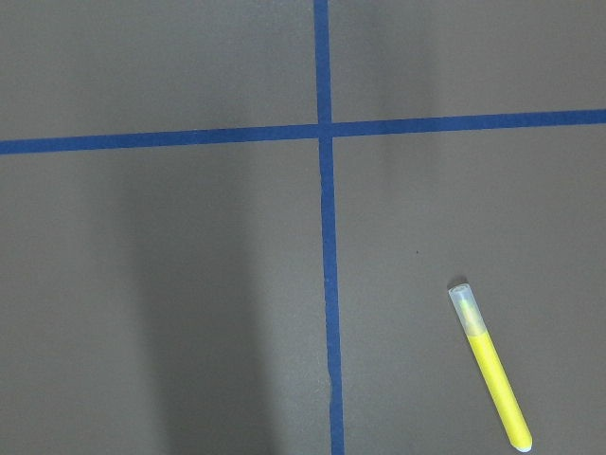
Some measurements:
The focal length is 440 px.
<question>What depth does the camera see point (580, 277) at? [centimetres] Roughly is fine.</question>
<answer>Point (580, 277) sits about 32 centimetres away.</answer>
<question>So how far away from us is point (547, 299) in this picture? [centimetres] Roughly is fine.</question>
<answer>I'd say 33 centimetres.</answer>
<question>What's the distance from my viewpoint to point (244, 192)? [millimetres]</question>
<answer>That's 323 millimetres.</answer>
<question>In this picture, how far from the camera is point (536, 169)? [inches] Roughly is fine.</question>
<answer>About 12 inches.</answer>
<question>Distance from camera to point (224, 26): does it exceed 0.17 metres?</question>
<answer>yes</answer>
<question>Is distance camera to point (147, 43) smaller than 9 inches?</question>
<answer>no</answer>
